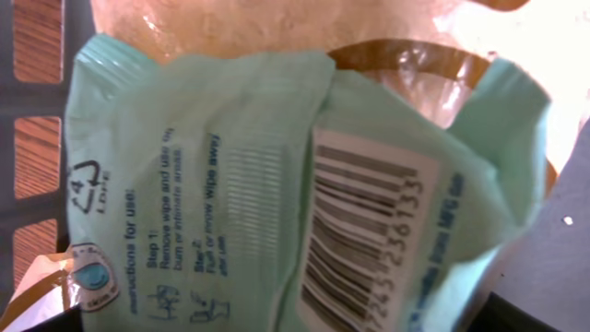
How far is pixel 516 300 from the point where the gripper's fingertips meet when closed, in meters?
0.071

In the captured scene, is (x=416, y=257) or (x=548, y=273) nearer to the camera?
(x=416, y=257)

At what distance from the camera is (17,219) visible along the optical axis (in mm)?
89

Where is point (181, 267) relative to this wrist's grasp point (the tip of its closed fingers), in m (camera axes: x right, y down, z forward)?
(-0.021, -0.015, -0.039)

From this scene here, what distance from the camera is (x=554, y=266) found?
0.088 meters

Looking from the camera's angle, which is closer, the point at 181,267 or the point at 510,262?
the point at 181,267

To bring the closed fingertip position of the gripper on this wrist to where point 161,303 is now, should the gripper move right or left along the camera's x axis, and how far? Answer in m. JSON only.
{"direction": "left", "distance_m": 0.025}

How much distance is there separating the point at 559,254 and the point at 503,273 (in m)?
0.015

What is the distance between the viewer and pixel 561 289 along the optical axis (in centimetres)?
8.9

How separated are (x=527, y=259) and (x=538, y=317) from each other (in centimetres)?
2.0

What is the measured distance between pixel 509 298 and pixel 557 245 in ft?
0.072

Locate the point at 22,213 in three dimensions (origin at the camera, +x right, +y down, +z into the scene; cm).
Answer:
(-8.3, 1.4, 9.0)

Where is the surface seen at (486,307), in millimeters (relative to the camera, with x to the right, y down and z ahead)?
(41, 30, 63)

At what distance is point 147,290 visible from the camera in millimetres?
57

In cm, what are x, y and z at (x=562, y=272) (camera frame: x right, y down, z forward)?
(7.9, 3.1, 8.8)

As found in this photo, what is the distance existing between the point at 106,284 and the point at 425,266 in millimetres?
59

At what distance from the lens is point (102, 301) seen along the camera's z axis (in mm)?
56

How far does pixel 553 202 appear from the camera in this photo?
0.276ft

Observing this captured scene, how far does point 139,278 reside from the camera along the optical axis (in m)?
0.057

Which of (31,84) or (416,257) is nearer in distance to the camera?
(416,257)

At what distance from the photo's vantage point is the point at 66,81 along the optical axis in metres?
0.090

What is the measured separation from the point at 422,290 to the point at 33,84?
11.0 cm

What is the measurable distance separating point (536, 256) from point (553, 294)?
13 mm

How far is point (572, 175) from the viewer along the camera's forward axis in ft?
0.268
